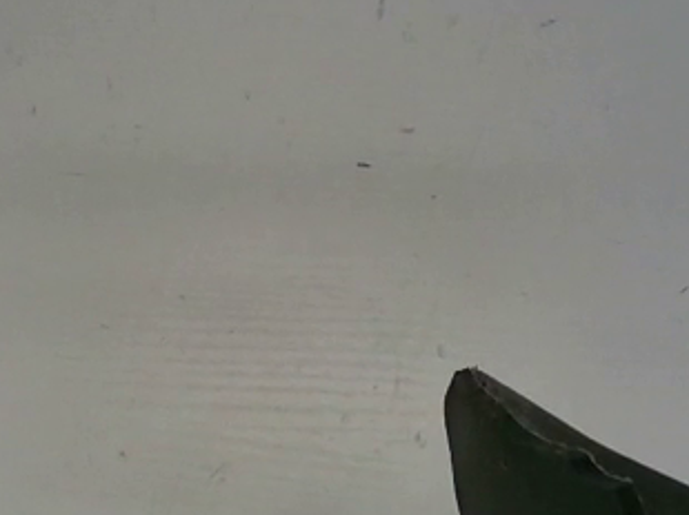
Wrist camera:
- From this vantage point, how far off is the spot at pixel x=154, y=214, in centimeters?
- Around 31.4 centimeters.
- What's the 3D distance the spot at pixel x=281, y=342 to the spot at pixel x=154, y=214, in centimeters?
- Around 6.7 centimeters.
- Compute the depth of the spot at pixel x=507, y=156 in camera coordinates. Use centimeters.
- Around 32.7 centimeters.
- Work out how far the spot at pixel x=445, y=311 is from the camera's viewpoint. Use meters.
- Around 0.309 meters.
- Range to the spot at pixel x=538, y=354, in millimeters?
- Around 307 millimeters.
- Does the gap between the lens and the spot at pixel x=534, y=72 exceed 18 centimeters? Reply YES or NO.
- YES.
